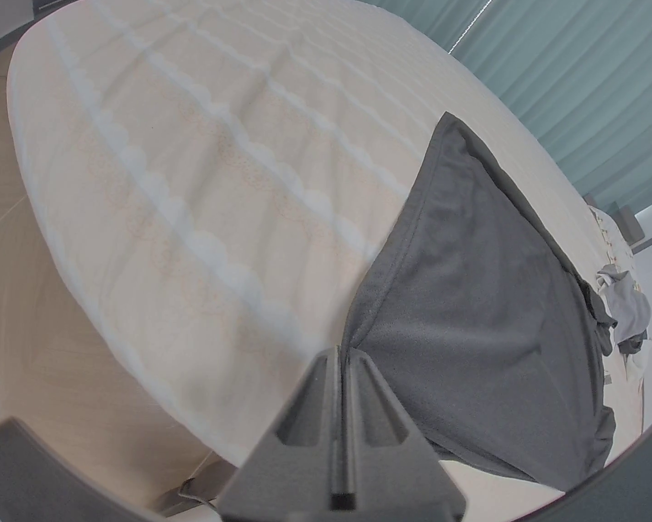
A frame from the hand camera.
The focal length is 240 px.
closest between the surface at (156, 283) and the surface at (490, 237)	The surface at (156, 283).
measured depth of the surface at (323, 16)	35.6 centimetres.
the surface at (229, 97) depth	16.8 centimetres.
